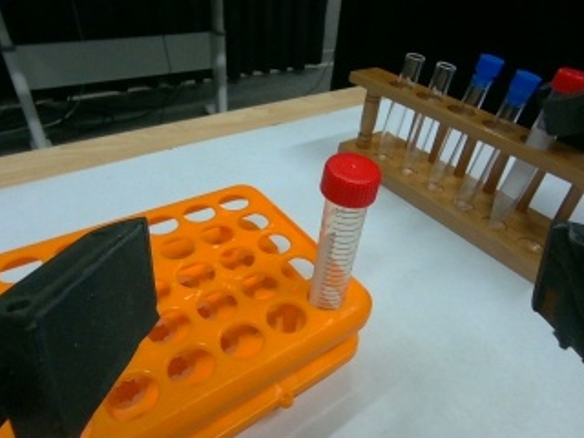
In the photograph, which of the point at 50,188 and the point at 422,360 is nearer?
the point at 422,360

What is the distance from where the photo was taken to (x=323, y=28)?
2536 mm

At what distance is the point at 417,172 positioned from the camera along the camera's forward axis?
0.36 metres

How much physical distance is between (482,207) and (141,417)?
288 millimetres

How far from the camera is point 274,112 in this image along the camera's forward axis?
20.85 inches

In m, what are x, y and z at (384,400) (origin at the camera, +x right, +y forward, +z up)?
(0.047, 0.198, -0.092)

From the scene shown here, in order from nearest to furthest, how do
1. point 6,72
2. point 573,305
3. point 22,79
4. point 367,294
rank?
1. point 573,305
2. point 367,294
3. point 22,79
4. point 6,72

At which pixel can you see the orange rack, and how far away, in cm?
[221,336], 16.7 cm

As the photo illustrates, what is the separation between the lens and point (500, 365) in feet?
0.72

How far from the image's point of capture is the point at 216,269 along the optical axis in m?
0.20

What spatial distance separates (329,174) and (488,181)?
249 millimetres

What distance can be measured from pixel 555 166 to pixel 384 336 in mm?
150

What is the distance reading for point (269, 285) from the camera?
19.6cm

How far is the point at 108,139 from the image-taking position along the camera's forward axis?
0.44m

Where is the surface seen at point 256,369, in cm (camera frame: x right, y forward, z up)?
(-1.4, 15.6, -5.9)

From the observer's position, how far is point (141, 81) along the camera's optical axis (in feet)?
6.78

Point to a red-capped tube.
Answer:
[340, 247]

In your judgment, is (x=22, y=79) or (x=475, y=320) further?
(x=22, y=79)

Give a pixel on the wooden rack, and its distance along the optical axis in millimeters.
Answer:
[577, 172], 231 millimeters

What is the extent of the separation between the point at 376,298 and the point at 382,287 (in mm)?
11
